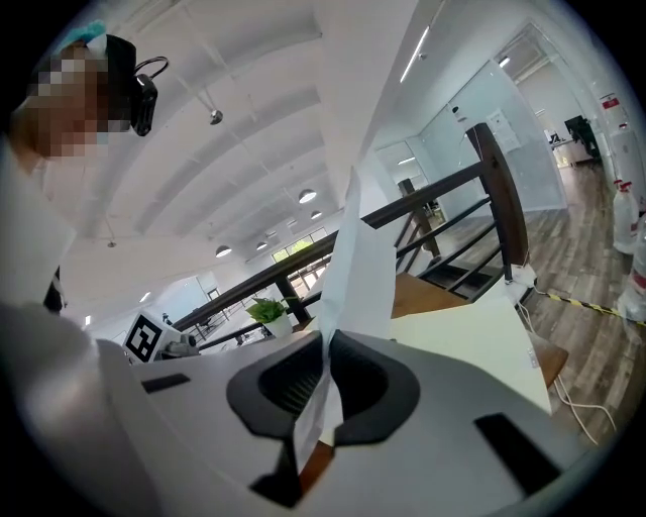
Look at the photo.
### Say the depth of the spot at pixel (248,134).
A) 2.36 meters
B) 1.14 meters
A

### Say the depth of the spot at pixel (224,179).
A) 1.88 meters
B) 3.06 meters
B

### Say the depth of the spot at pixel (267,147).
A) 2.90 meters
B) 5.31 meters
A

### Say the depth of the spot at pixel (235,148).
A) 4.48 meters
B) 1.39 meters
C) 2.49 meters
D) 0.77 meters
C

### Say the depth of the spot at pixel (391,226).
A) 0.84 meters
B) 1.36 meters
C) 2.21 meters
C

### Say the depth of the spot at pixel (286,143).
A) 5.39 meters
B) 0.95 meters
C) 1.70 meters
D) 3.03 meters
D

### What is the direct line distance between the spot at pixel (301,139) and the spot at pixel (286,143)?
A) 0.67 meters
B) 0.38 meters
C) 0.13 meters
D) 0.22 meters
B

### Work out how far the spot at pixel (267,147) is from the spot at pixel (248,134).
A) 0.59 meters
B) 0.27 meters
A

